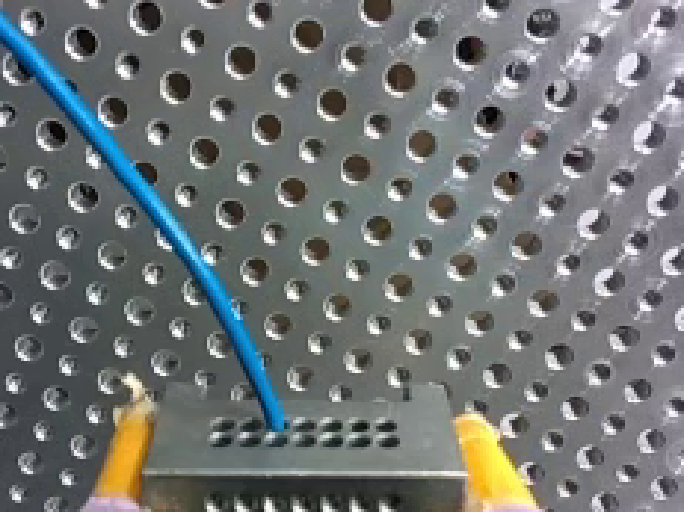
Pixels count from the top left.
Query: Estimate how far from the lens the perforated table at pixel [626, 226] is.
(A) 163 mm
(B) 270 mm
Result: (B)
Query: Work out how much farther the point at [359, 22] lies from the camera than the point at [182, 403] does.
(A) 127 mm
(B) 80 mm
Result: (A)
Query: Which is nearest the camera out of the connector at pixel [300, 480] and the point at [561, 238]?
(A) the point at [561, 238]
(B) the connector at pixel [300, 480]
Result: (B)
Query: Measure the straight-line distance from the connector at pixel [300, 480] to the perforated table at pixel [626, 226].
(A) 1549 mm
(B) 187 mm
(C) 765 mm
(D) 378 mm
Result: (B)
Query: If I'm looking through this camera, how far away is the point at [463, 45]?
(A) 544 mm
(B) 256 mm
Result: (B)
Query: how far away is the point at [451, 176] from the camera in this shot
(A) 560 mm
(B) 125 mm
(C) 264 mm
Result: (C)
